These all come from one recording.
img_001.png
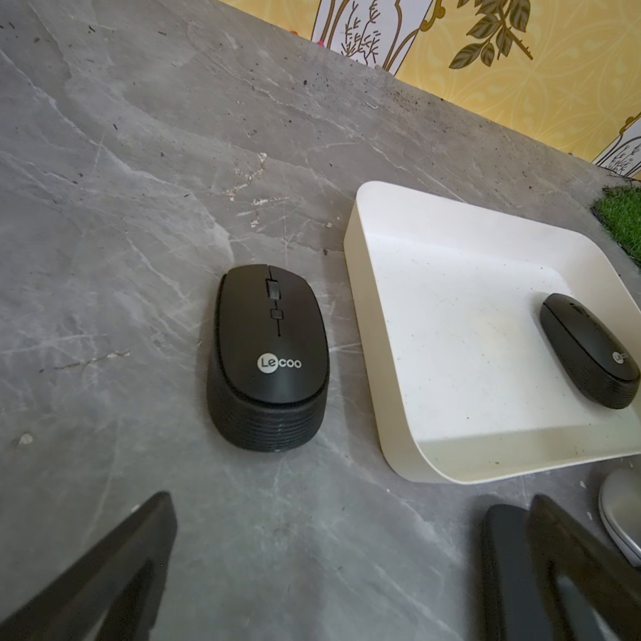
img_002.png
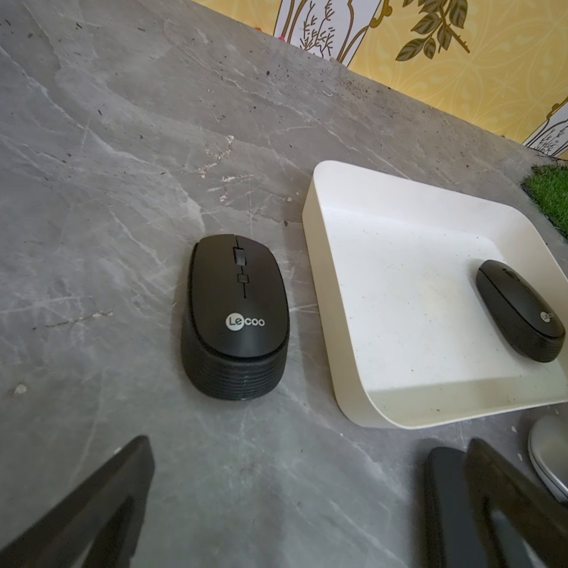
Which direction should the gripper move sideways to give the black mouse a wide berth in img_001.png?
Left

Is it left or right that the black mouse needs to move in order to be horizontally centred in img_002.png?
Left

